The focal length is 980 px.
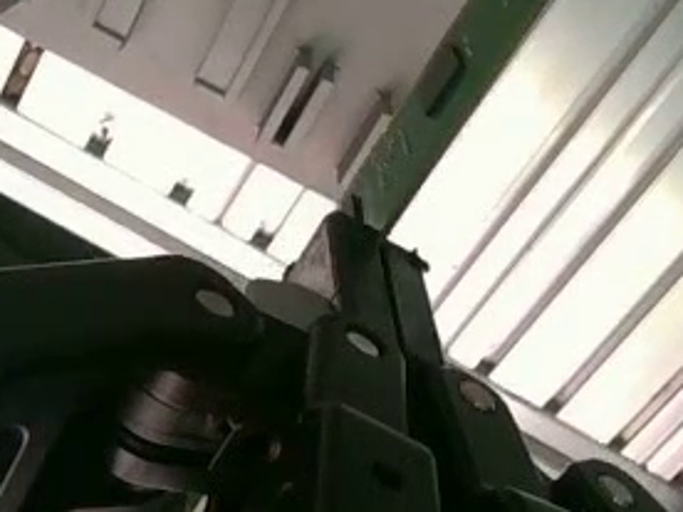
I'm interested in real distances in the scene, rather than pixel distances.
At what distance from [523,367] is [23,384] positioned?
0.382m

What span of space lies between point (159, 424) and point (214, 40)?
291 millimetres

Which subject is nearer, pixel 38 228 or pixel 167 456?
pixel 167 456

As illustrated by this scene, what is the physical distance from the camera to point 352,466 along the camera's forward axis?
0.093 metres

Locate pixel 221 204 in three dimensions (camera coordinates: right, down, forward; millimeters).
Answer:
(-52, -22, 423)

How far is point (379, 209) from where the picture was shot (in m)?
0.178

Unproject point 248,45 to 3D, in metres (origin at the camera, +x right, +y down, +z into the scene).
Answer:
(-0.035, -0.079, 0.376)

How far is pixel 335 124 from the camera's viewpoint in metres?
0.399

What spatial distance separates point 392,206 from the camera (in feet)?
0.576

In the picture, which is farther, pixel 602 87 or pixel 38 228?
pixel 38 228

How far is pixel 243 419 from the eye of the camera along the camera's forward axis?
0.379ft

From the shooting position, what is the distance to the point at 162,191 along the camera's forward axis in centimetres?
42.0

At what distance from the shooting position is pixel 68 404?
0.100 m

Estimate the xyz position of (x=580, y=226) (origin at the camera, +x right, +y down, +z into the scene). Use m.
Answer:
(0.101, -0.012, 0.426)

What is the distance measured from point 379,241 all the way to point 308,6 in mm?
227

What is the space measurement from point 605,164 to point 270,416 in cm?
32.5

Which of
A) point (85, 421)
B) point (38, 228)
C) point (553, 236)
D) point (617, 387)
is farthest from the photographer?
point (38, 228)

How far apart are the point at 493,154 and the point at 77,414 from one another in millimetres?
326

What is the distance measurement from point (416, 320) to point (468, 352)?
309 mm

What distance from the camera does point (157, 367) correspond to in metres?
0.107

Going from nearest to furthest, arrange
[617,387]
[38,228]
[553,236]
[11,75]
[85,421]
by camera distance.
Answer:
[85,421]
[11,75]
[553,236]
[617,387]
[38,228]

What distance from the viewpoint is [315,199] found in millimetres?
421
